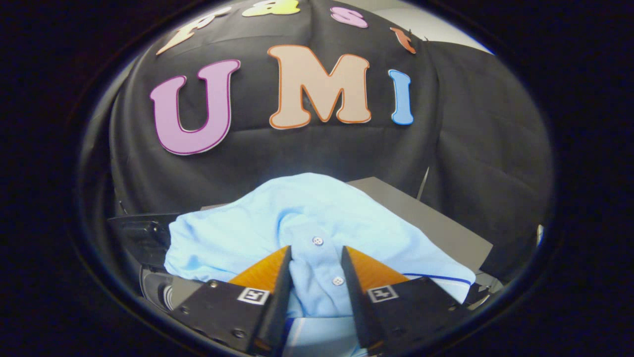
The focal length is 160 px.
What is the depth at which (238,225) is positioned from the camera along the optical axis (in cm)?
15.6

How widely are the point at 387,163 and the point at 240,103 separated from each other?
0.562m

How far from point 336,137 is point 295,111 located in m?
0.154

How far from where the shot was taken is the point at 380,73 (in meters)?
0.416

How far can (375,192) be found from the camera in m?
0.294

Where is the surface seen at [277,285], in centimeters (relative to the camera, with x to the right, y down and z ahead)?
(-2.6, 6.9, 7.6)

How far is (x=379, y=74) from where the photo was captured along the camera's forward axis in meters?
0.416

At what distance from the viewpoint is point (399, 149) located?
60.1cm

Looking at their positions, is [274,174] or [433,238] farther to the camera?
[274,174]

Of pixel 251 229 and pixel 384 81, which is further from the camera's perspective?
pixel 384 81

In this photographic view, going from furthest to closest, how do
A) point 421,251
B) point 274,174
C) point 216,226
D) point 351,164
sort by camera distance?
1. point 351,164
2. point 274,174
3. point 216,226
4. point 421,251

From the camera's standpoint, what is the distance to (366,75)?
402mm

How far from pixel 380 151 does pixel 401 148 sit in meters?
0.123

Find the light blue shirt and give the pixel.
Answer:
(307, 223)

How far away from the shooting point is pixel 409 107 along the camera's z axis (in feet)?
1.732

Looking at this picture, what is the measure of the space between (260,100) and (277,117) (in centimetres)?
7.3

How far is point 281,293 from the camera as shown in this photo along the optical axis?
7.2cm

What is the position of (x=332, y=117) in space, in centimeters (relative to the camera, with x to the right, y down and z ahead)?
(3.4, -22.5, 43.1)
